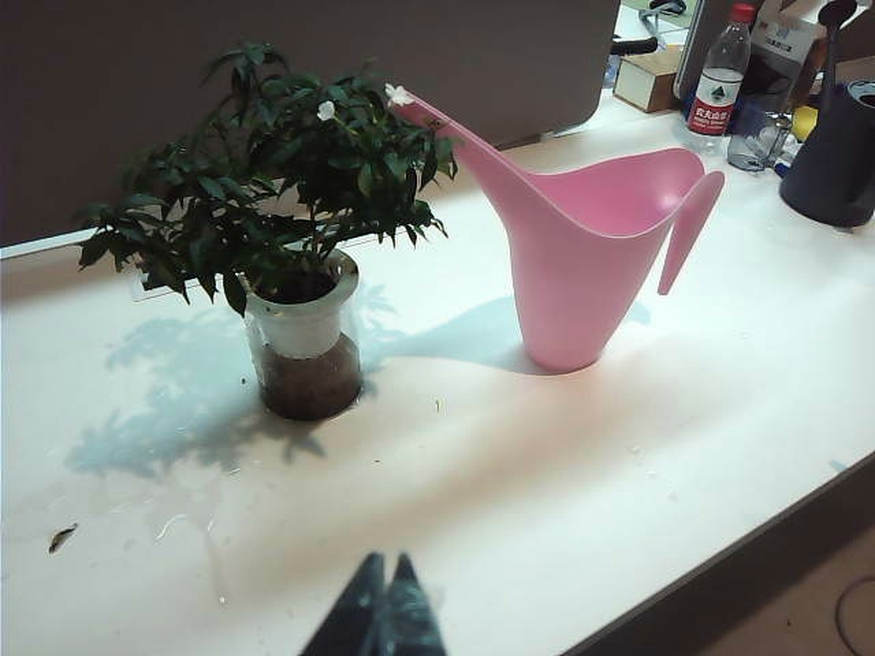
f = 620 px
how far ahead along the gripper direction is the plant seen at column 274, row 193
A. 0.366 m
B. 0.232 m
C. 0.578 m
A.

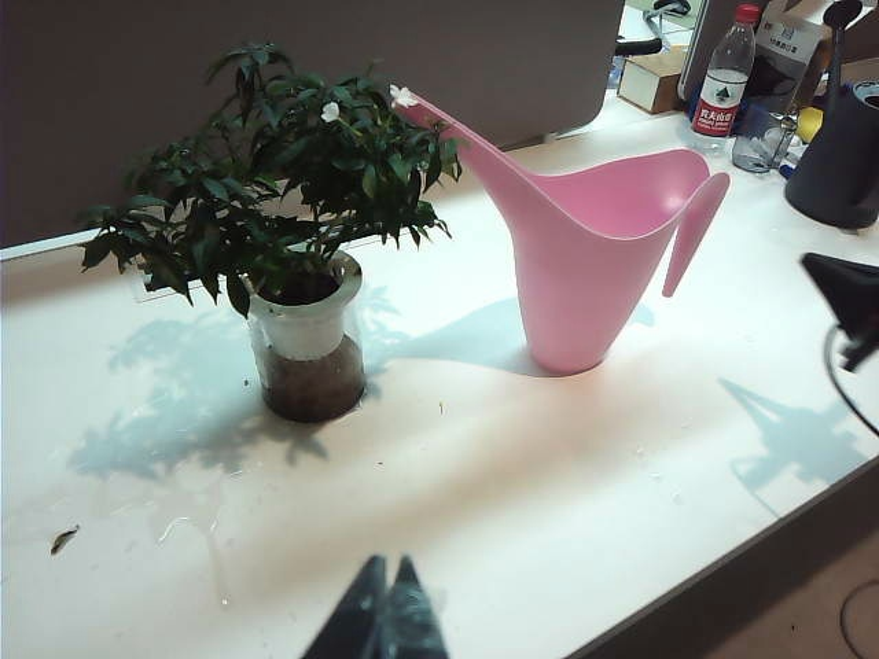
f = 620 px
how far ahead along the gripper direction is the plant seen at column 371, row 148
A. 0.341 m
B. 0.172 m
A.

